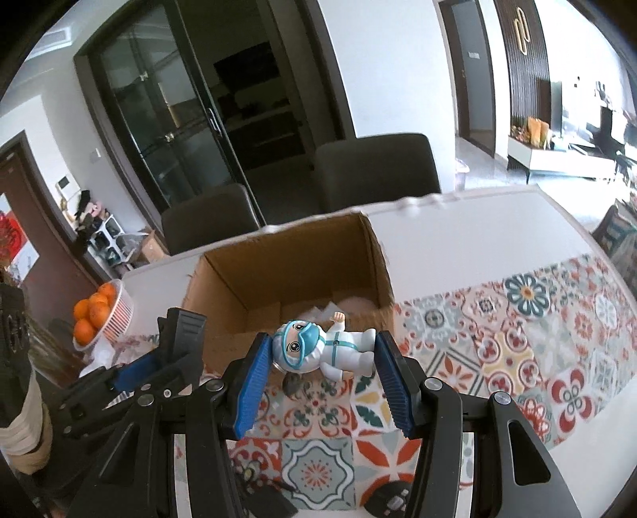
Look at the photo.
Between the spot at pixel (305, 356) and the spot at pixel (123, 269), which is at greater depth?
Answer: the spot at pixel (123, 269)
Between the spot at pixel (254, 274) and the spot at pixel (275, 130), which is at greater depth?
Answer: the spot at pixel (275, 130)
Between the spot at pixel (233, 443) and the spot at pixel (242, 145), which is at greater depth?
Answer: the spot at pixel (242, 145)
What's the spatial distance between the spot at pixel (275, 130) and the spot at pixel (123, 269) (cm)? No need to be exact.
Answer: approx. 245 centimetres
what depth is the spot at pixel (377, 228) at
Measure in cm. No need to be exact.
Answer: approx. 51 centimetres
